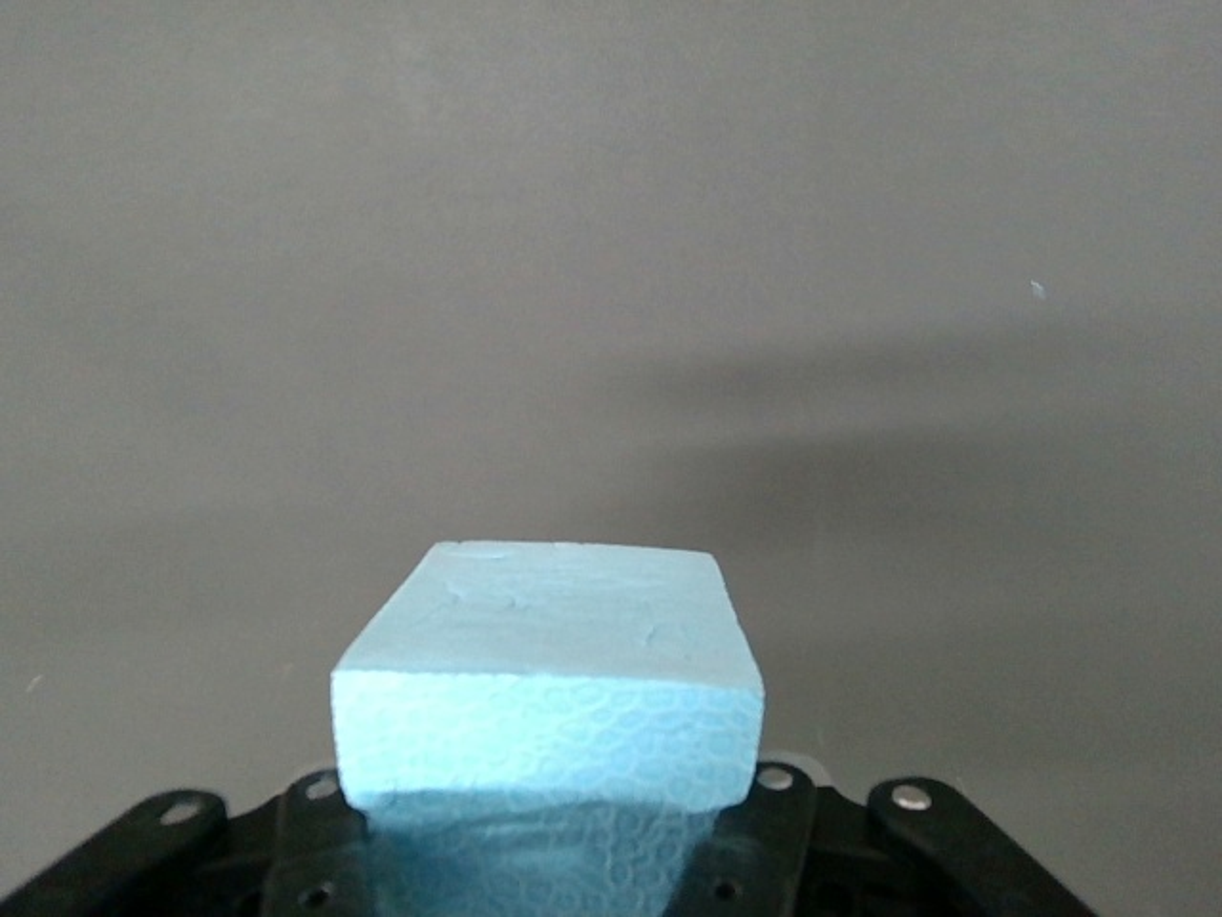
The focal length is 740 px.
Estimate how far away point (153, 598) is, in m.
0.50
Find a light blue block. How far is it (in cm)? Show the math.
Location: (527, 677)
Edges: (333, 688), (755, 668)
Span in the image = sqrt((755 - 333)^2 + (688 - 668)^2) = 422 px
Physical span: about 6.2 cm
Depth = focal length * physical span / span in the image = 740 * 6.2 / 422 = 10.9 cm
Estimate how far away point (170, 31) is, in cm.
38.4
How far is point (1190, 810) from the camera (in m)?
0.54
